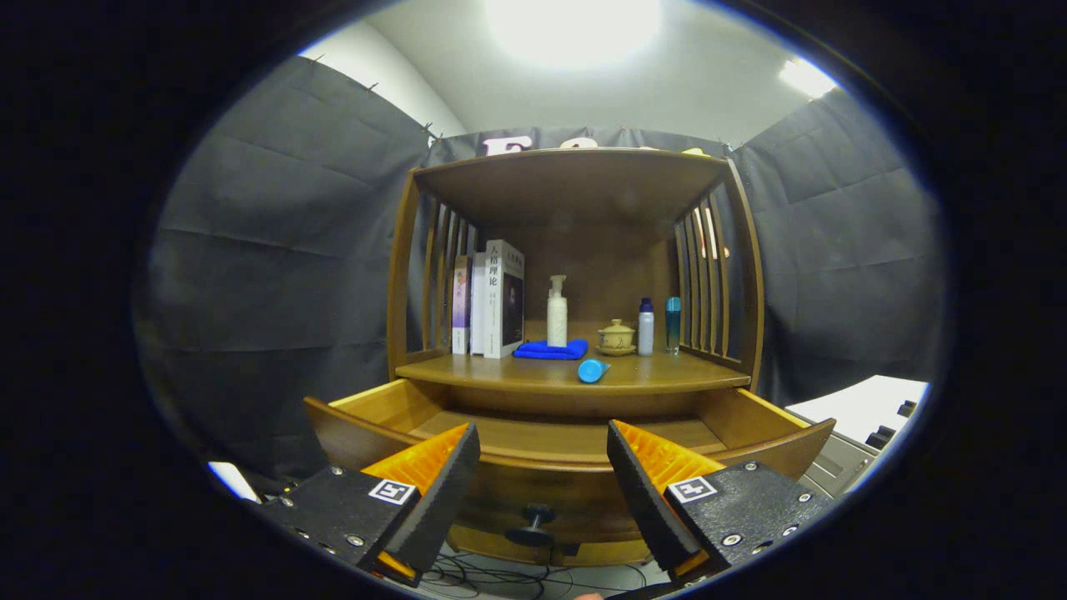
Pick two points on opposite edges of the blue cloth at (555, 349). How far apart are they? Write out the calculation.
True size ≈ 14.3 cm
Opposite edges: (516, 349), (587, 349)
Apparent size = 587 - 516 = 71 px
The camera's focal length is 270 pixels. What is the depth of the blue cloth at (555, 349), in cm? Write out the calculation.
Distance from the camera = focal length * true size / apparent size = 270 * 14.3 / 71 = 54.4 cm
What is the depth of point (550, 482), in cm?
15.5
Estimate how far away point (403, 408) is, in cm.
35.9
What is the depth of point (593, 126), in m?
1.213
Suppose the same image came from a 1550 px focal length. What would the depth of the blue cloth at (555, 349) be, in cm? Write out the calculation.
Distance from the camera = focal length * true size / apparent size = 1550 * 14.3 / 71 = 312.2 cm
